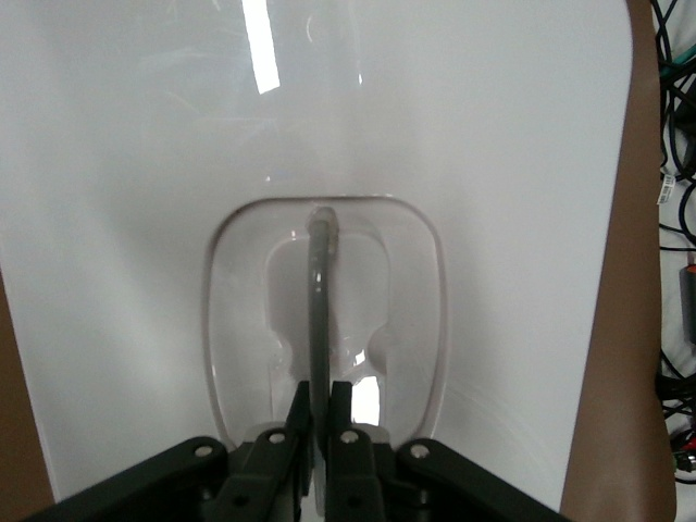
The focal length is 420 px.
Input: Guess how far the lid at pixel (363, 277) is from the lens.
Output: Close to 18.3cm.
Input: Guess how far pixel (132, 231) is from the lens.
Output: Close to 17.4cm.
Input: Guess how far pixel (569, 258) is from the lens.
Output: Close to 18.3cm.
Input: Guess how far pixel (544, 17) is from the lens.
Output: Close to 15.6cm.
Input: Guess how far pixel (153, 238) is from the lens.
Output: Close to 17.5cm.
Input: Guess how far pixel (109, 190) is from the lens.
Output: Close to 16.9cm.
